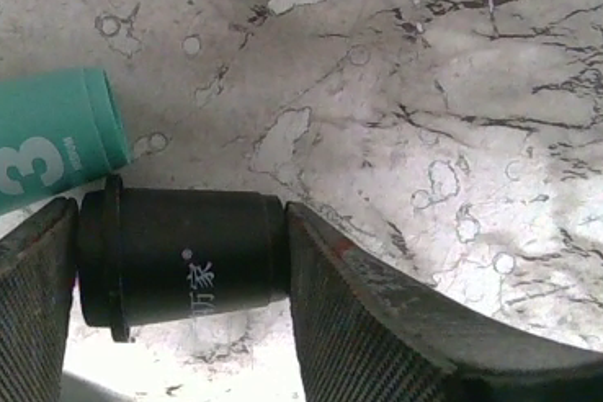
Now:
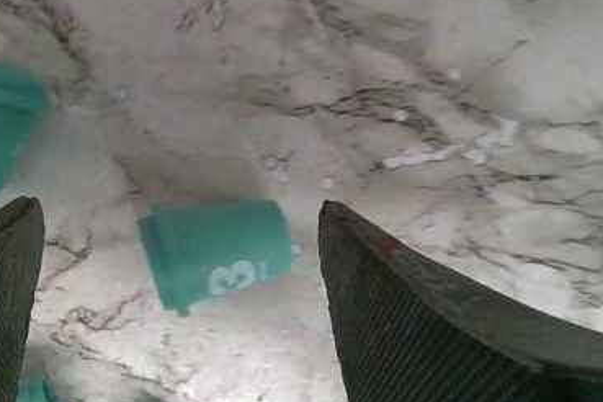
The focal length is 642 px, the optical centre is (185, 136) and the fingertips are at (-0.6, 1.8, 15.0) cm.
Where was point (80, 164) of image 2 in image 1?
out of view
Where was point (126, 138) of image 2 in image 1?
out of view
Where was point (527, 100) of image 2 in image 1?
out of view
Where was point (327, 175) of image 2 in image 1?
[190, 34]
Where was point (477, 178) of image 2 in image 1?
[405, 13]
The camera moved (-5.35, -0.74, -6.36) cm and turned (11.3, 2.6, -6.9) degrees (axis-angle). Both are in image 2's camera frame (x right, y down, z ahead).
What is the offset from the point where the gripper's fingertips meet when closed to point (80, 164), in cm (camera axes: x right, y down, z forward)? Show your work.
In image 1: out of view, so can't triangulate
Depth by eye ≈ 22.6 cm
Right of the camera = (x − centre x) × depth / focal length = (80 − 185) × 22.6 / 642 = -3.7 cm
Down from the camera = (y − centre y) × depth / focal length = (164 − 136) × 22.6 / 642 = 1.0 cm
Offset = (right, down, depth) − fingertips = (-3.7, 1.0, 22.6) − (-0.6, 1.8, 15.0) = (-3.1, -0.8, 7.6) cm
If I closed now, would that point be between the fingertips? no
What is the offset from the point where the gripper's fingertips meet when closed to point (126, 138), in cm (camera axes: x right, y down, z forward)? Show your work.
In image 1: out of view, so can't triangulate
Depth by eye ≈ 22.6 cm
Right of the camera = (x − centre x) × depth / focal length = (126 − 185) × 22.6 / 642 = -2.1 cm
Down from the camera = (y − centre y) × depth / focal length = (138 − 136) × 22.6 / 642 = 0.1 cm
Offset = (right, down, depth) − fingertips = (-2.1, 0.1, 22.6) − (-0.6, 1.8, 15.0) = (-1.5, -1.7, 7.6) cm
If I closed now, would that point be between the fingertips? no
